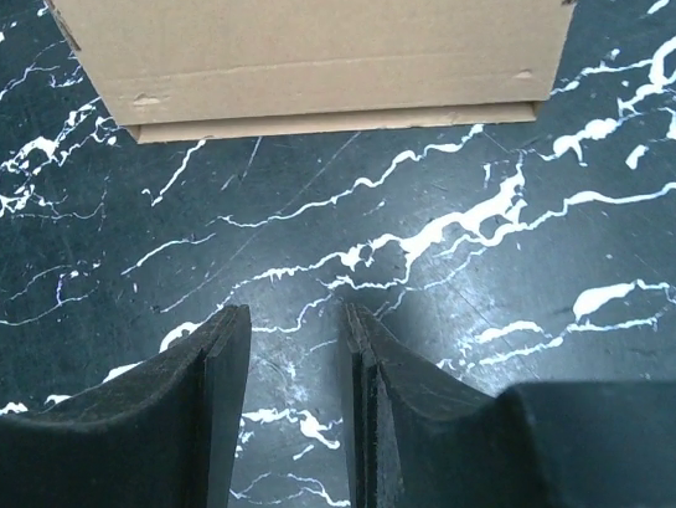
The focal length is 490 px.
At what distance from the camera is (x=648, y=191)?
21.6 centimetres

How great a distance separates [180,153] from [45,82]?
0.094m

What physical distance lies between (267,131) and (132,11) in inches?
3.11

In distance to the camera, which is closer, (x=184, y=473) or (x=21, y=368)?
(x=184, y=473)

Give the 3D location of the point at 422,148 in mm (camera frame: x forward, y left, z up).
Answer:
(231, -39, 49)

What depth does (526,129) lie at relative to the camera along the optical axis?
0.225 meters

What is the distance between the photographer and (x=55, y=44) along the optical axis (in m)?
0.264

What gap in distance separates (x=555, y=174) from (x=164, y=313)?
7.72 inches

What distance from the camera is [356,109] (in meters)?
0.236

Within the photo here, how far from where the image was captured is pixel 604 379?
21.8cm

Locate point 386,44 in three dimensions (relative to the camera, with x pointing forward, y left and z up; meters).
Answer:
(0.198, -0.019, 0.085)

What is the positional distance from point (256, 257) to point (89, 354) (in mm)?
101

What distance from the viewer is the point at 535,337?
216 mm

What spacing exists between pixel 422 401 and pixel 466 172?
17.2 cm

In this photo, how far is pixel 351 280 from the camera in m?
0.230

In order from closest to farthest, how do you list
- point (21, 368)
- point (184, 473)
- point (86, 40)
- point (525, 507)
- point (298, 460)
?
point (525, 507)
point (184, 473)
point (86, 40)
point (298, 460)
point (21, 368)

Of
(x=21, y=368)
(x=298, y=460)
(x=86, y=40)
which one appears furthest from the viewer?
(x=21, y=368)

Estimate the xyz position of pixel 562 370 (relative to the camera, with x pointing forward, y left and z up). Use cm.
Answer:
(21.3, -9.7, -5.0)

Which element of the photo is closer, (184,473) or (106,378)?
(184,473)

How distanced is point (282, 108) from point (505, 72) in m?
0.099

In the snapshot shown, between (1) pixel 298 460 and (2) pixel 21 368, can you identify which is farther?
(2) pixel 21 368

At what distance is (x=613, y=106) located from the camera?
22.1cm

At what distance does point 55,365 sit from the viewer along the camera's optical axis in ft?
0.808
